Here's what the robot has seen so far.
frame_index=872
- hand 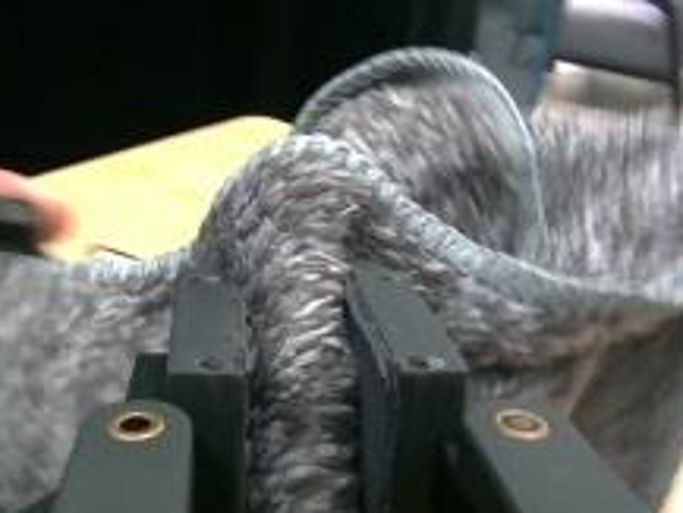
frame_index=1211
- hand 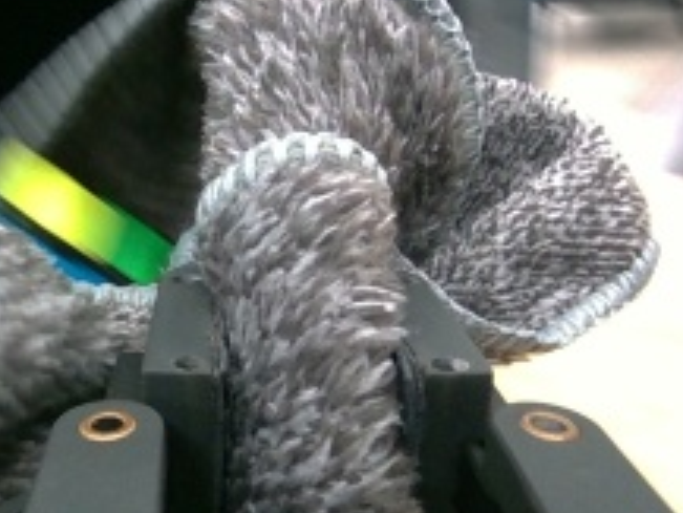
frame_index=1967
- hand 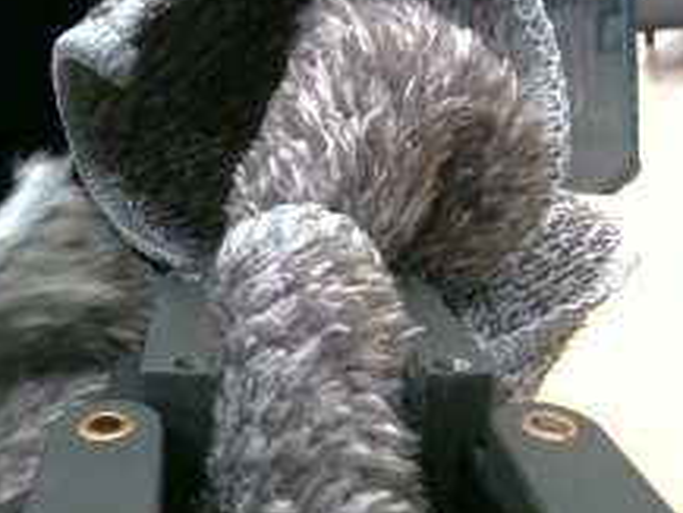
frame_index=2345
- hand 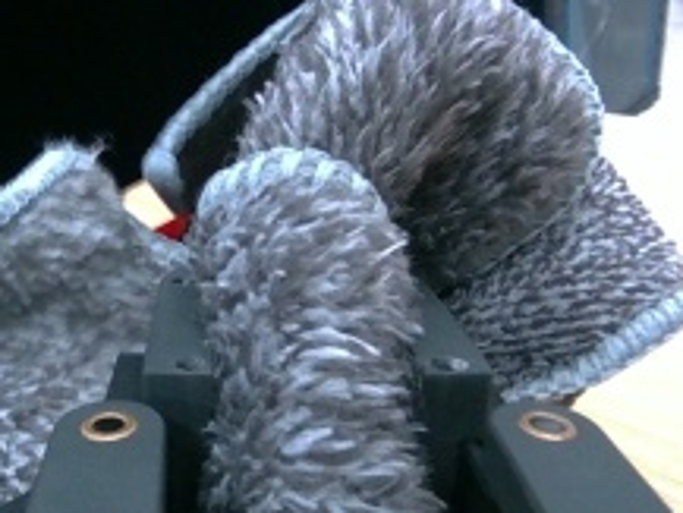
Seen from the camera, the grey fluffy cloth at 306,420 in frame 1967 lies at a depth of 71 millimeters.
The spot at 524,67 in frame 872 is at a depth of 1934 millimeters.
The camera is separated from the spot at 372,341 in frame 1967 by 78 millimeters.
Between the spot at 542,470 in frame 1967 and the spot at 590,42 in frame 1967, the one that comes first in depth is the spot at 542,470 in frame 1967.
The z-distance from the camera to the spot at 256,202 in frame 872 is 104 millimeters.
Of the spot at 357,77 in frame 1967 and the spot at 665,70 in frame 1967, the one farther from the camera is the spot at 665,70 in frame 1967.
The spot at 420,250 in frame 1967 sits 105 millimeters from the camera.
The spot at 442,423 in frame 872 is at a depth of 77 millimeters.
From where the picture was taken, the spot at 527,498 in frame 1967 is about 66 millimeters away.
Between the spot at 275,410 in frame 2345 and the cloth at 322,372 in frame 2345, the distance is 6 millimeters.
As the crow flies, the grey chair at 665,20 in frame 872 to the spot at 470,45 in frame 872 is 1723 millimeters.
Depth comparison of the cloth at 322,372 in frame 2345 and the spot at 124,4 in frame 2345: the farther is the spot at 124,4 in frame 2345.
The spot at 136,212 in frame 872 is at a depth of 502 millimeters.
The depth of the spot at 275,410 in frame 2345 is 70 millimeters.
